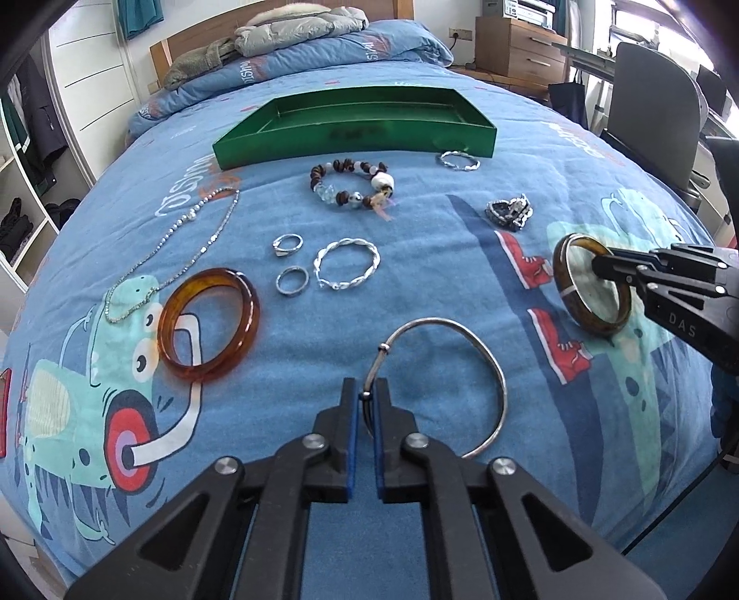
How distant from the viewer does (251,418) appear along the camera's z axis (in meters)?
0.127

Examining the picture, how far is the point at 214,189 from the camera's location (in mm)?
243

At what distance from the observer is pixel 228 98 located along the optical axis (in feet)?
2.305

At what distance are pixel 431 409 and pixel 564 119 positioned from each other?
689 millimetres

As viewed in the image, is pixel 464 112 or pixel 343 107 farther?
pixel 343 107

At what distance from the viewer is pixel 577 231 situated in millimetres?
176

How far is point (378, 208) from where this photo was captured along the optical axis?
19.0 cm

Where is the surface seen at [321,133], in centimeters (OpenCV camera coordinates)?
(-4.3, -17.3, 23.5)

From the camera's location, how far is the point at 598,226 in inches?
7.04

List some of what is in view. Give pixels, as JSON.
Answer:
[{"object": "twisted silver bracelet", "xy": [347, 263]}, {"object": "amber bangle", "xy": [208, 323]}, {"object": "thin silver bangle", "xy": [492, 363]}, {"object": "chair", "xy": [656, 93]}, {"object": "beaded bracelet", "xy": [351, 185]}, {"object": "silver chain necklace", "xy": [185, 249]}]

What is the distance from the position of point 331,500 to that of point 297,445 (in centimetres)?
1.9

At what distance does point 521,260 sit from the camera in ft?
0.532

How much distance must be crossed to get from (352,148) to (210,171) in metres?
0.175

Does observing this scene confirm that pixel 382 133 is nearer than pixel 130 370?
No

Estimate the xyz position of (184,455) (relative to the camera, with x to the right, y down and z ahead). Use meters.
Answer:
(-0.099, 0.078, 0.116)

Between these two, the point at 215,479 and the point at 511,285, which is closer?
the point at 215,479

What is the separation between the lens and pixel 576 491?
8.9 cm

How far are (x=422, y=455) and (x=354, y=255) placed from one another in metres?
0.128
